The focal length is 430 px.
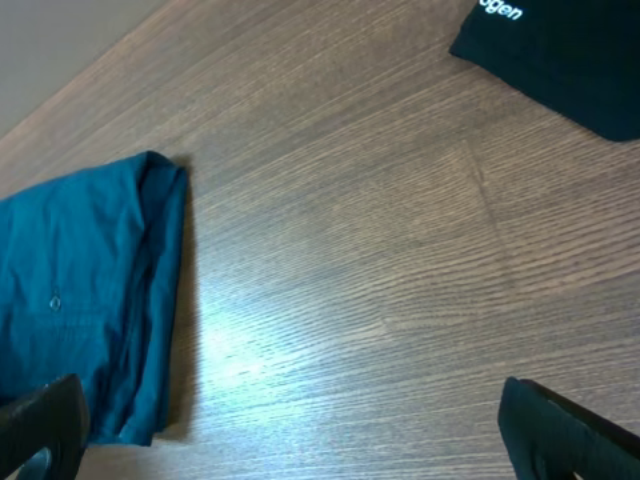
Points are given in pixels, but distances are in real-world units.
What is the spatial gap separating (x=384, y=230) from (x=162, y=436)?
0.226 m

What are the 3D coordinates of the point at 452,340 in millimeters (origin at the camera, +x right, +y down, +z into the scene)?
(73, 56, 242)

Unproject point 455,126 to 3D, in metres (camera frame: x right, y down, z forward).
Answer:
(0.082, -0.070, 0.267)

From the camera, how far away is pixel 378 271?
0.270 meters

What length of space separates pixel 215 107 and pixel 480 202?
23.4cm

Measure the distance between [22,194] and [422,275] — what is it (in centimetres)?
40.1

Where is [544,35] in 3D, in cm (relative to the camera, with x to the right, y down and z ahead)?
(12.3, -11.2, 24.0)

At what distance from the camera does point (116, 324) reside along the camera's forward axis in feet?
1.061

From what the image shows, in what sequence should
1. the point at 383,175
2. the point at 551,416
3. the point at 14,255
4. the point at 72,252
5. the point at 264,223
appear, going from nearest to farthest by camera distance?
the point at 551,416, the point at 383,175, the point at 264,223, the point at 72,252, the point at 14,255

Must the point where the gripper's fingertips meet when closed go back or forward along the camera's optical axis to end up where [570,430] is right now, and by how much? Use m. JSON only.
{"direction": "back", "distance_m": 0.020}

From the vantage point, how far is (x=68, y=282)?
358mm

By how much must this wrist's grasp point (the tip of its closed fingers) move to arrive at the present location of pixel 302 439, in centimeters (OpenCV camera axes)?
(-0.7, 9.0, 17.4)

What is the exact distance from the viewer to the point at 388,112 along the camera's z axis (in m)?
0.290

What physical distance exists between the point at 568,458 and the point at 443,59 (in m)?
0.259

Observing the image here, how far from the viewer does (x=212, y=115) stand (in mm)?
366

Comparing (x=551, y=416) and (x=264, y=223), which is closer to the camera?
(x=551, y=416)

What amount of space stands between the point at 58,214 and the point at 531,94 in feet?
1.257

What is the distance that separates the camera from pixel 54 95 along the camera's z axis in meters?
0.496

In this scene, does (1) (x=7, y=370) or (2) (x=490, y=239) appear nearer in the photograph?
(2) (x=490, y=239)

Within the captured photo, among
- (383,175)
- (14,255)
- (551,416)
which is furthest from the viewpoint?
(14,255)

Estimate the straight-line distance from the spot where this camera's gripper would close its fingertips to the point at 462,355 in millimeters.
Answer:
167

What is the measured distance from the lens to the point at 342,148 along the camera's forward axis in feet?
0.986

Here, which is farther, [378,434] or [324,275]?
[324,275]

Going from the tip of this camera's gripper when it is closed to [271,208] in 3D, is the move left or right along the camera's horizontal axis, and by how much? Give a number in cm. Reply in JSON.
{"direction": "left", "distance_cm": 3.2}

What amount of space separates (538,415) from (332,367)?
19.5 cm

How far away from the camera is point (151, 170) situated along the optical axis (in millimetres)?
351

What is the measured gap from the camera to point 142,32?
438 millimetres
